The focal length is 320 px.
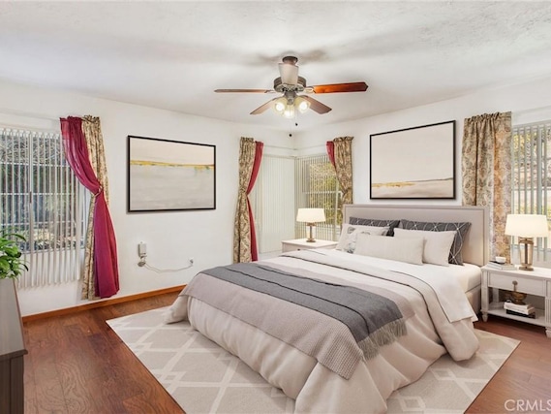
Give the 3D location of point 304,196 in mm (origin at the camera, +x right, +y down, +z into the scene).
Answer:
(553, -203, 6094)

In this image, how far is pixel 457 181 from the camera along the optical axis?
4.04 meters

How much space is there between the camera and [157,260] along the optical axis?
4554 millimetres

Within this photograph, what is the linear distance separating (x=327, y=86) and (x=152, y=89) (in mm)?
2127

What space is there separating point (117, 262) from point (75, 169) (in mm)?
1285

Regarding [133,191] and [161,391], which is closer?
[161,391]

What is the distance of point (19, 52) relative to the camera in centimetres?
274

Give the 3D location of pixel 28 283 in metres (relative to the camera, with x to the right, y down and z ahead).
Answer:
(-2.81, 0.87, 3.57)

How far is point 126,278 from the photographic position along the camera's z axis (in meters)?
4.28

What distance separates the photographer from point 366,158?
4978 millimetres

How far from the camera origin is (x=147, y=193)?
14.6ft

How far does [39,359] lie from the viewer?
2690mm

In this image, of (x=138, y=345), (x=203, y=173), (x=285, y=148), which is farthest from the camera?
(x=285, y=148)

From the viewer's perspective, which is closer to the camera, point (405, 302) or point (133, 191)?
point (405, 302)

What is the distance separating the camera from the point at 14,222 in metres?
3.48

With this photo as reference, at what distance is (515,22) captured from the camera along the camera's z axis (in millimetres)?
2344

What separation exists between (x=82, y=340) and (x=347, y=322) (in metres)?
2.61

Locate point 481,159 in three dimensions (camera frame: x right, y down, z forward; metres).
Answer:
(2.43, -0.56, 3.78)

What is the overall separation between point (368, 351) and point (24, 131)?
4137mm

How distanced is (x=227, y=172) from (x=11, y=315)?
156 inches

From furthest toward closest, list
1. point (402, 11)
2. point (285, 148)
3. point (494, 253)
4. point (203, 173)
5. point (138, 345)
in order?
1. point (285, 148)
2. point (203, 173)
3. point (494, 253)
4. point (138, 345)
5. point (402, 11)

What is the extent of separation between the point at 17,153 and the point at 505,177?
5481 millimetres

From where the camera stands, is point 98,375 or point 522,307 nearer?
point 98,375
